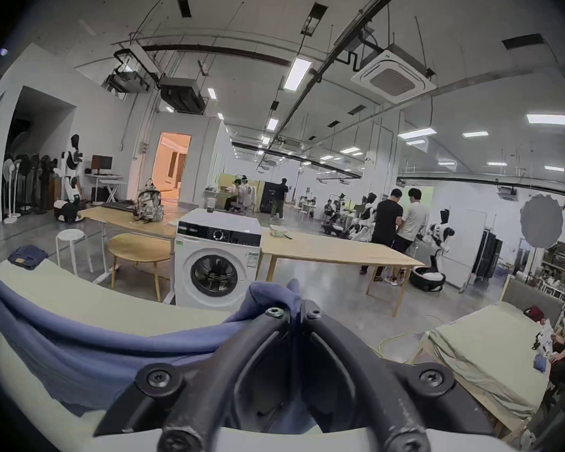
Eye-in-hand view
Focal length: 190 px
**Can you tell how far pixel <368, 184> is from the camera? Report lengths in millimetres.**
Somewhere near 6103 millimetres.

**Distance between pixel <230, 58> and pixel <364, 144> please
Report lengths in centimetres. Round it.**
Close to 600 centimetres.

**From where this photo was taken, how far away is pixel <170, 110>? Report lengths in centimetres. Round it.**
Roughly 507 centimetres.

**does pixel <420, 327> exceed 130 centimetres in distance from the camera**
yep

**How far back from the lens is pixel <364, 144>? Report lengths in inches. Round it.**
I'd estimate 267 inches.

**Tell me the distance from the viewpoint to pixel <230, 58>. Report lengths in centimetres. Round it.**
I'd estimate 440 centimetres.

